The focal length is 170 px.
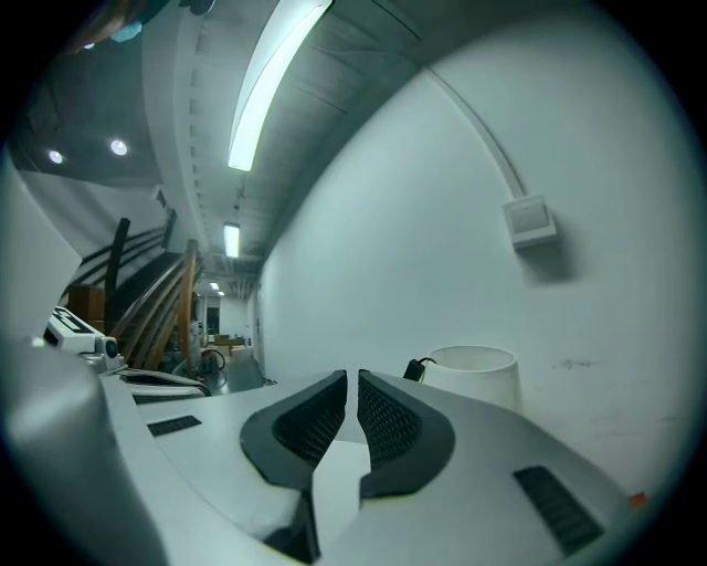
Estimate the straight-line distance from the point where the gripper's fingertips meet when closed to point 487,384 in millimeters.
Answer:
187

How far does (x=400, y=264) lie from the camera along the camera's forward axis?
485mm

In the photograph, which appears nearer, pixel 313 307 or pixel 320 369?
pixel 320 369

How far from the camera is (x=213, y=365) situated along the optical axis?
2629 millimetres

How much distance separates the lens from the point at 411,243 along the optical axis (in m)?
0.456

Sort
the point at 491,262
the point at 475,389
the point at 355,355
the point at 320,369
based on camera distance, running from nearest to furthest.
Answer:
1. the point at 475,389
2. the point at 491,262
3. the point at 355,355
4. the point at 320,369

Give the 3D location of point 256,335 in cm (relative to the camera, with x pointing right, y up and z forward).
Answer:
(-211.3, -102.7, 324.3)

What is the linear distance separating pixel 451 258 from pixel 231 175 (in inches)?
81.31

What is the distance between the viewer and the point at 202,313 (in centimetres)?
377.3

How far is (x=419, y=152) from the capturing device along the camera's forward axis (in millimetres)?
432

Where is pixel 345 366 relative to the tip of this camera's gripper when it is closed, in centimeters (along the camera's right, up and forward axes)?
(-3.3, -28.2, 56.8)

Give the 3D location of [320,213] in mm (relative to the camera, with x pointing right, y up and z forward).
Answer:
(-212, 468, 990)

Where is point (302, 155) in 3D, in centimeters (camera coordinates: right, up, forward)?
(-47.7, 120.8, 124.7)

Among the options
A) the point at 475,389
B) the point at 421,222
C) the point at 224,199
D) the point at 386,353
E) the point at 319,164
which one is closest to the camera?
the point at 475,389

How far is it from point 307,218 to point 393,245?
911 millimetres

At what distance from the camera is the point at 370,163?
0.628 metres

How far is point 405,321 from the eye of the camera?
45.7cm

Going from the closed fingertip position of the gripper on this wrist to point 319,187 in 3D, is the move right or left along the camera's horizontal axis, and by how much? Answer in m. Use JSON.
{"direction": "left", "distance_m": 0.237}

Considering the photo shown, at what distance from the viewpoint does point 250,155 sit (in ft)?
2.736

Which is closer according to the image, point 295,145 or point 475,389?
point 475,389

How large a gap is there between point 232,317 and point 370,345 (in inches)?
214.17

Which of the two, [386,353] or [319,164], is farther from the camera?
[319,164]

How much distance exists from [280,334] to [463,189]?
1770 millimetres

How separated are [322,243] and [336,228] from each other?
161 mm

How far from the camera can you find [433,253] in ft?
1.311

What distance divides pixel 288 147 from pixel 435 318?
1682 millimetres

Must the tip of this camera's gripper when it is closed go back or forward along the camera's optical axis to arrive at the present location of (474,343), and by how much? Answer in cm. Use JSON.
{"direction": "forward", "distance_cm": 19.8}
